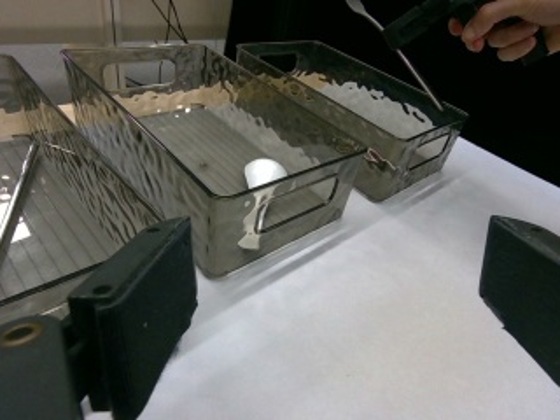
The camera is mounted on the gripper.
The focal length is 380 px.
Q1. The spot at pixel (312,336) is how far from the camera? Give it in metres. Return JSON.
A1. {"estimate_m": 0.252}

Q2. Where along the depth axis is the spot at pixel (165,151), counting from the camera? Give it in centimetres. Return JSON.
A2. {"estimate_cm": 26.0}

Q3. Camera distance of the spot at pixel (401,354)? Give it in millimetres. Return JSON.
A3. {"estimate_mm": 252}

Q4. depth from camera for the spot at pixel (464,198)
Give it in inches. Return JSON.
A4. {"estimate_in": 16.9}

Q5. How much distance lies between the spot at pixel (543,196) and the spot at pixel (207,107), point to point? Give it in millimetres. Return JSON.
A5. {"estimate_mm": 447}

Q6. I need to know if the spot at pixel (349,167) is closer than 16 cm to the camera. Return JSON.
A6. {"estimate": false}

